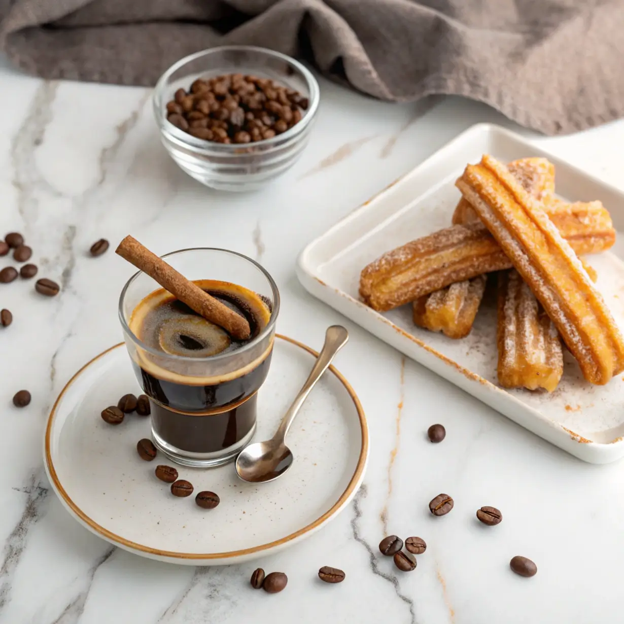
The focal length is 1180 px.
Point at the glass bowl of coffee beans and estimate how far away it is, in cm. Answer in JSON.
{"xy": [236, 114], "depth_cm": 70.6}
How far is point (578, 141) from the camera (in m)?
0.782
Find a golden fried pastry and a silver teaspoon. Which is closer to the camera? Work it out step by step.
Golden fried pastry: at (470, 255), depth: about 63.1 cm
Silver teaspoon: at (276, 447), depth: about 54.7 cm
Comparison: 54.7 < 63.1
Closer to the camera: silver teaspoon
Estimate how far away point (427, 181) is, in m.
0.715
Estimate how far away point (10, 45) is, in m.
0.789
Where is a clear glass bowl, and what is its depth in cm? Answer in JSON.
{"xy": [235, 155], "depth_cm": 68.1}
